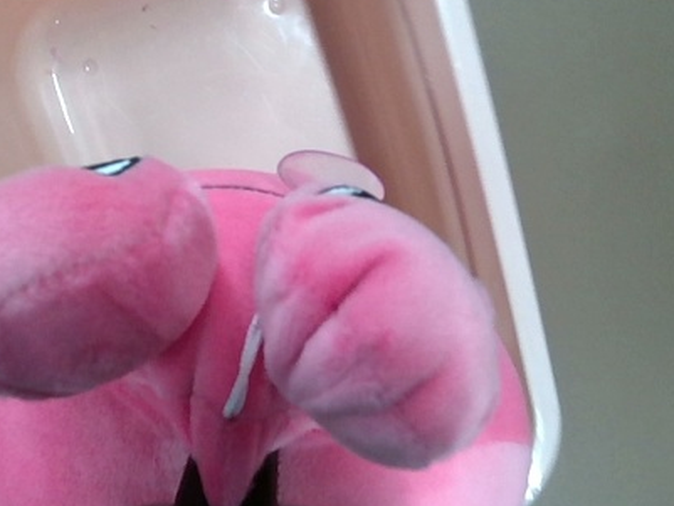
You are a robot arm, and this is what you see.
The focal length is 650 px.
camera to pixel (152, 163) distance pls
roughly 143mm
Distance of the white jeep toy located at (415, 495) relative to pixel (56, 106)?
not in frame
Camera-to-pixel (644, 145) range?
roughly 422mm
